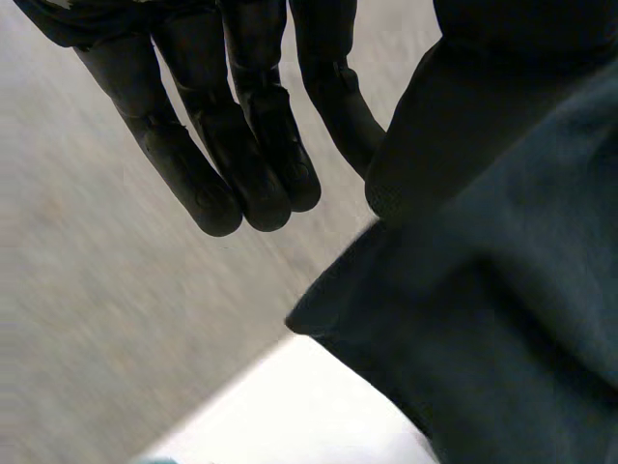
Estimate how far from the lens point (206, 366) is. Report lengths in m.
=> 0.658
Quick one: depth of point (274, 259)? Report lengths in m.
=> 0.698
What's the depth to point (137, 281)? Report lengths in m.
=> 0.608
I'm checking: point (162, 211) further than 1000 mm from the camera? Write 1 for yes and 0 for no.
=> 0
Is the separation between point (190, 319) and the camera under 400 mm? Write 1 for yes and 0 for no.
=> 0
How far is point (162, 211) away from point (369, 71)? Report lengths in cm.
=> 47.9
